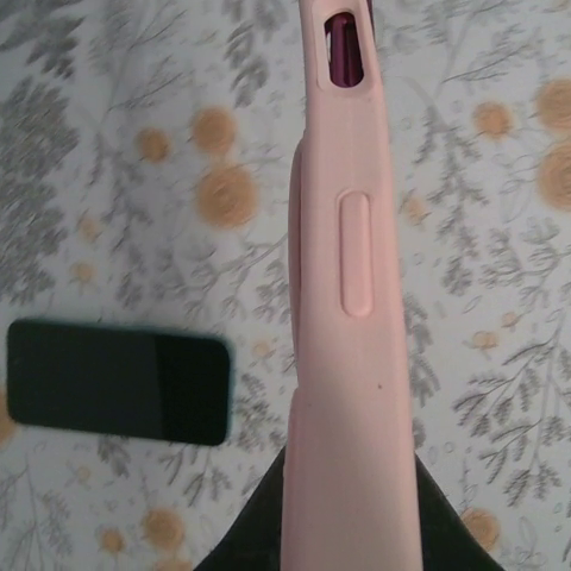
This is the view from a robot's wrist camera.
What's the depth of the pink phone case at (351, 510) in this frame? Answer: approximately 5.6 cm
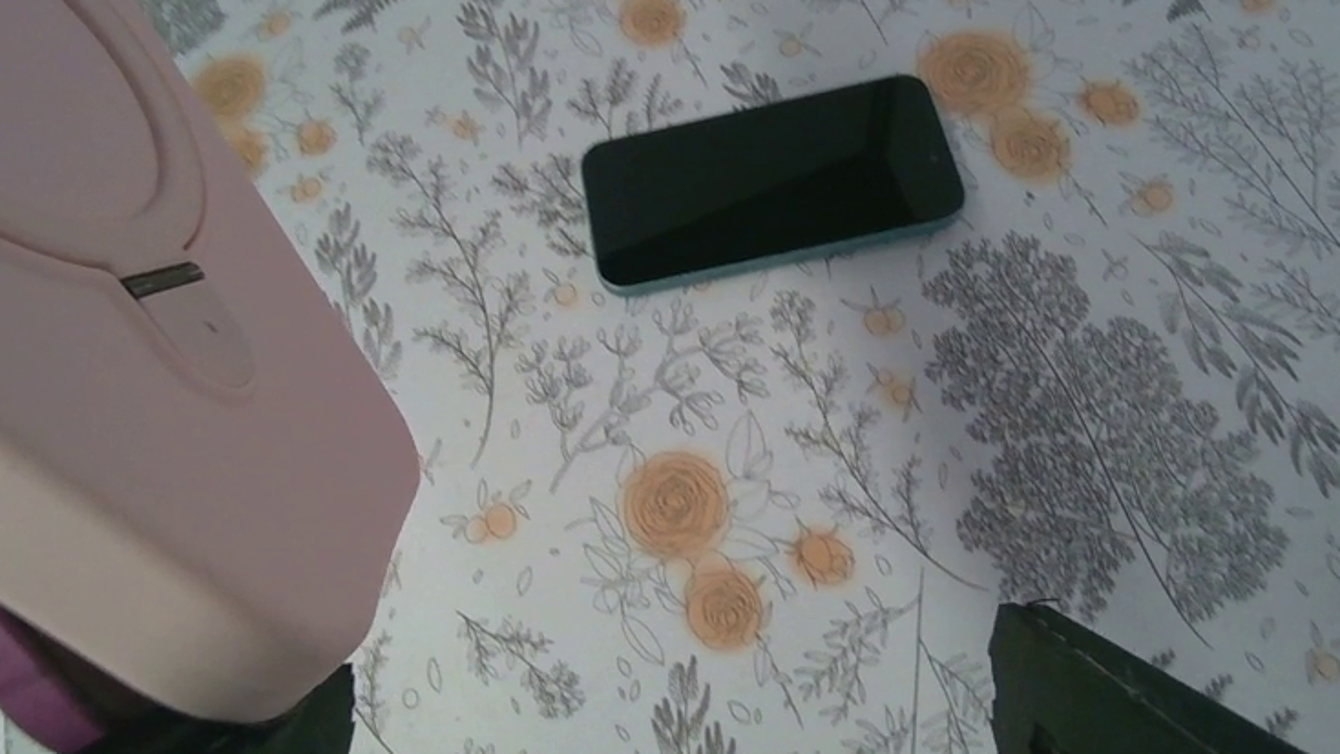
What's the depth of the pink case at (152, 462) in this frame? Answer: approximately 6.9 cm
